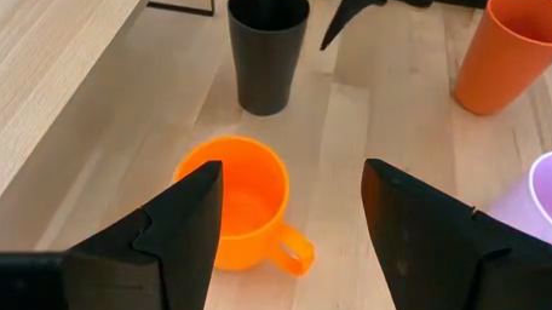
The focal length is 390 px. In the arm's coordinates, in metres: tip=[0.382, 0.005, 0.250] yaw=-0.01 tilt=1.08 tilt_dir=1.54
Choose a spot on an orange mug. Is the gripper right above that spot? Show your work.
Orange mug: at (240, 199)
Going straight down, the gripper lands: below the picture
Offset right in the picture ~ -0.015 m
Offset up in the picture ~ 0.131 m
Picture right, in the arm's axes = (cos(yaw), sin(yaw)) = (cos(-0.01), sin(-0.01)) = (1.000, -0.010)
Picture up, in the arm's axes = (-sin(yaw), cos(yaw)) = (0.010, 1.000)
Move = offset right * picture right + offset up * picture up = -0.015 * (1.000, -0.010) + 0.131 * (0.010, 1.000) = (-0.014, 0.131) m
Goal = tip + move = (0.382, 0.005) + (-0.014, 0.131) = (0.368, 0.136) m
Length of the move = sqrt((-0.014)**2 + 0.131**2) = 0.132 m
Lined up (within 0.02 m)? 0.132 >= 0.02, so no
